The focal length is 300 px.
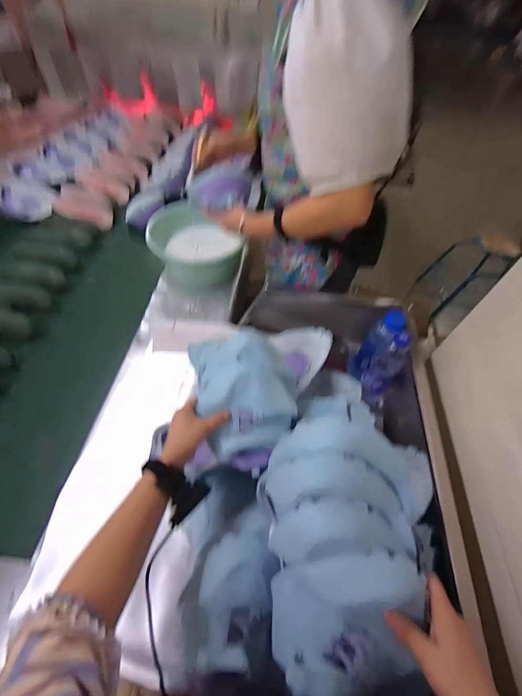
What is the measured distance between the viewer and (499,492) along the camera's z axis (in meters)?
0.426

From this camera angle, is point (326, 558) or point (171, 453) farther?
point (171, 453)

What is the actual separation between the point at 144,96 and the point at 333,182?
178.8 centimetres

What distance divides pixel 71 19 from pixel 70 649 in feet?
7.393

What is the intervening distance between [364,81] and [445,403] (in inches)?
21.25

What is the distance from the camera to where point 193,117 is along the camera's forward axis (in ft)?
5.681

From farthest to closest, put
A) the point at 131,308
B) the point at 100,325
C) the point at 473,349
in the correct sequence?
the point at 131,308
the point at 100,325
the point at 473,349

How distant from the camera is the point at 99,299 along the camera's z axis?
0.999 meters

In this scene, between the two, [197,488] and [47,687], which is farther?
[197,488]

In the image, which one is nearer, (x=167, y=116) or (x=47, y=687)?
(x=47, y=687)

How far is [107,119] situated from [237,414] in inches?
76.02

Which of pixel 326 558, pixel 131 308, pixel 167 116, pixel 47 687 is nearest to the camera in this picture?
pixel 47 687

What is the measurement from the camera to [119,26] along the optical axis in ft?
4.681

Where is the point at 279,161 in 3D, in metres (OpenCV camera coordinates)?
(0.038, -0.388, 0.626)

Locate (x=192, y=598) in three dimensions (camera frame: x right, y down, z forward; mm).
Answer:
(-98, 359, 433)

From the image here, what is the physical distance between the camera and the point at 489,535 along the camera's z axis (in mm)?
436

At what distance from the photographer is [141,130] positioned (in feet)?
4.944

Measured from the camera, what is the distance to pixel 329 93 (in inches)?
16.77

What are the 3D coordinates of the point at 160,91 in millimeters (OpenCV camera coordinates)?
(-544, -1391, 1630)

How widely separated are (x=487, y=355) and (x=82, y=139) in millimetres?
1816

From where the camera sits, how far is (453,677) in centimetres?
28.2

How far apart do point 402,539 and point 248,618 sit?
0.797 ft

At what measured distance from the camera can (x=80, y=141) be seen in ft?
4.599
